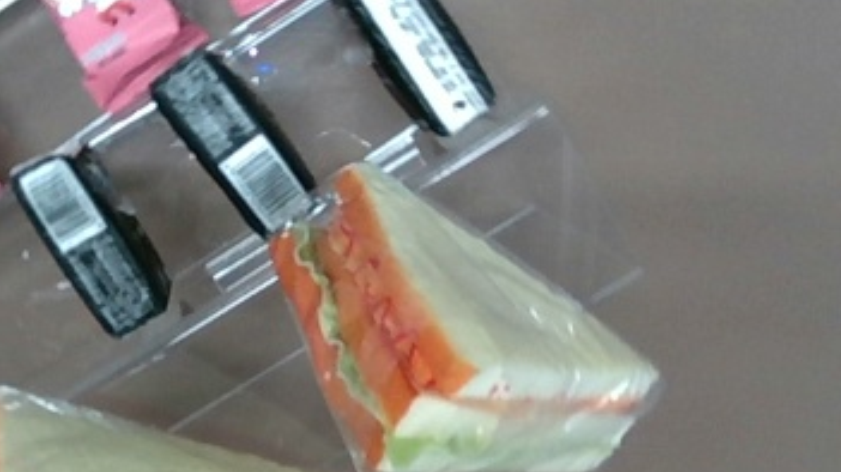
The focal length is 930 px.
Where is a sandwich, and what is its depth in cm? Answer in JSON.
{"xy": [461, 365], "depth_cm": 23.1}
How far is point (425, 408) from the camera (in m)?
0.24
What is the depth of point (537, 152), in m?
0.48
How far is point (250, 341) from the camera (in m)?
0.50
